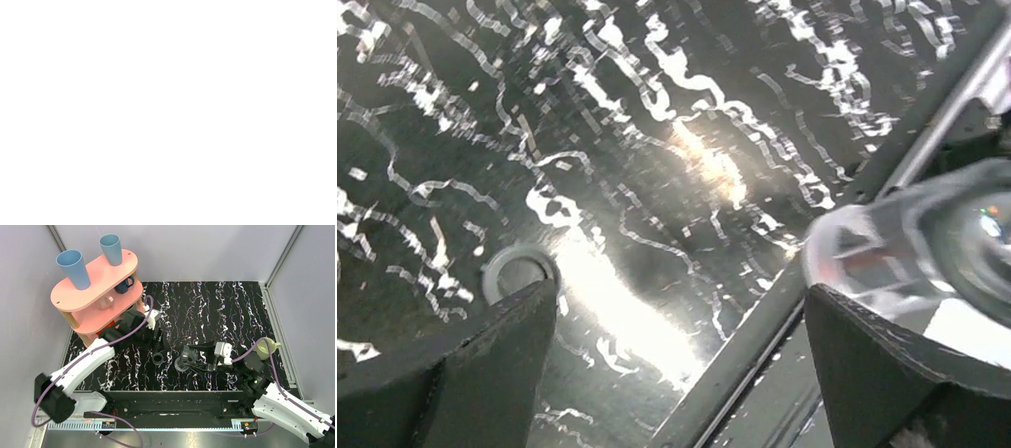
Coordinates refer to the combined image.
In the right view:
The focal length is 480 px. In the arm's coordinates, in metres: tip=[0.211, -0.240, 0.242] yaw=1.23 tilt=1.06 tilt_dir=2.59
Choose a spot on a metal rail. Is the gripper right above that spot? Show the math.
Metal rail: pixel (757, 360)
Where the gripper would land: (575, 298)
Gap right in the picture ≈ 0.159 m
Gap up in the picture ≈ -0.052 m
Picture right, in the arm's axes = (cos(yaw), sin(yaw)) = (cos(1.23), sin(1.23)) = (0.334, 0.942)
Picture up, in the arm's axes = (-sin(yaw), cos(yaw)) = (-0.942, 0.334)
Move = gap right × picture right + gap up × picture up = 0.159 × (0.334, 0.942) + (-0.052) × (-0.942, 0.334) = (0.102, 0.132) m
Goal = tip + move = (0.211, -0.240) + (0.102, 0.132) = (0.313, -0.108) m
Length of the move = √(0.102² + 0.132²) = 0.167 m
Lined up (within 0.02 m)? 0.167 ≥ 0.02, so no
